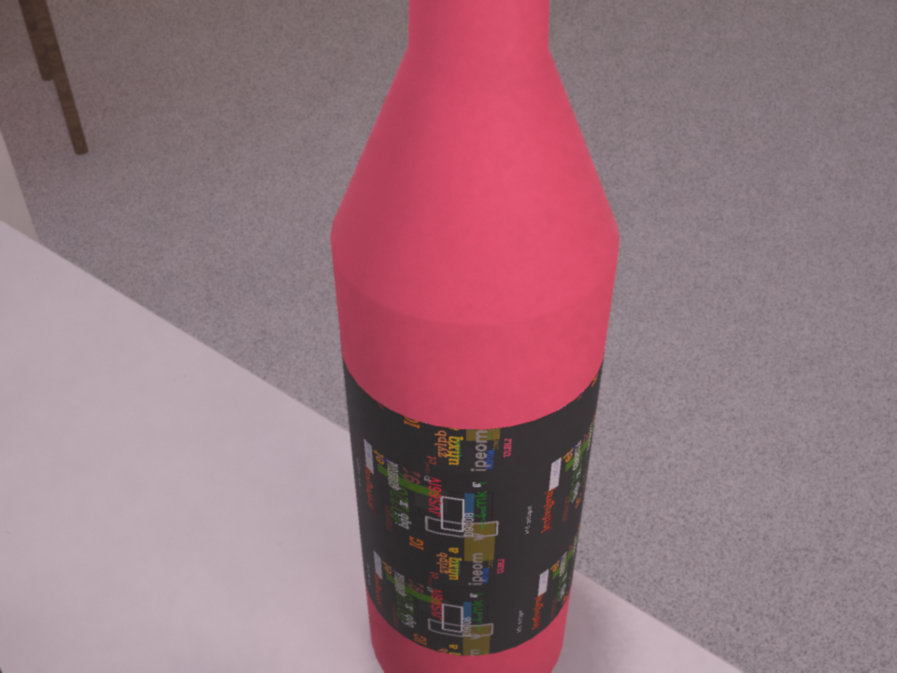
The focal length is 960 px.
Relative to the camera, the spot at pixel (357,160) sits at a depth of 78.7 inches.
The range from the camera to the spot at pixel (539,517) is 11.1 inches.
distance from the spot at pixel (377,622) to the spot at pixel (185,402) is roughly 6.9 inches
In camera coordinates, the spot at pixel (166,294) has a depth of 65.6 inches.
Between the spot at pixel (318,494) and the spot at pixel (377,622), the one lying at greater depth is the spot at pixel (318,494).
